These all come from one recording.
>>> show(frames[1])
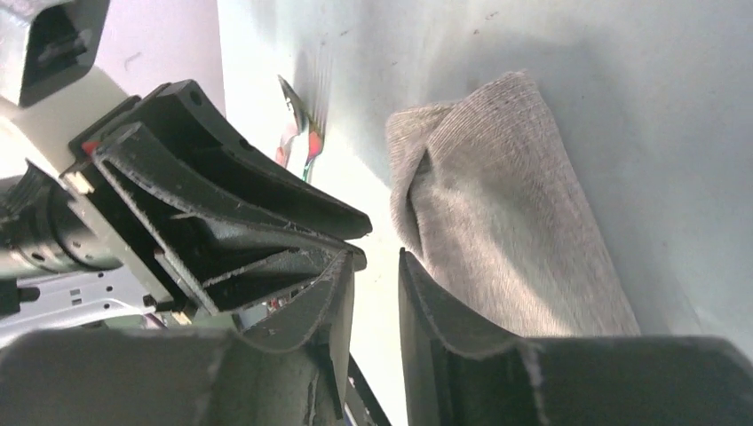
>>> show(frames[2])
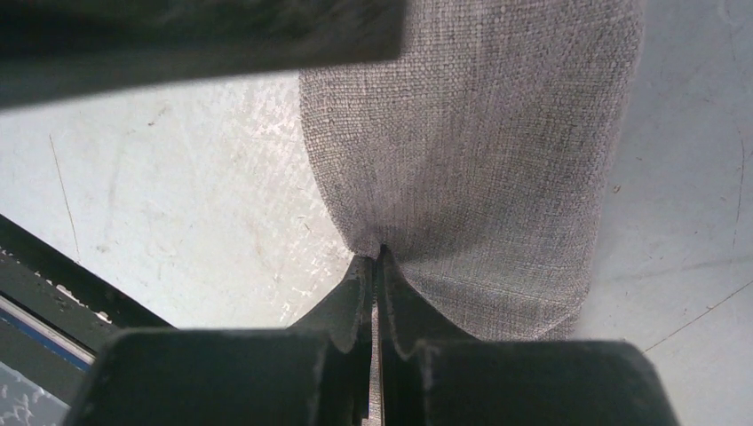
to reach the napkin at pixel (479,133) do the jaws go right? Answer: yes
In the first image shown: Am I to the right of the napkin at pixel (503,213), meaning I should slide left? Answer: no
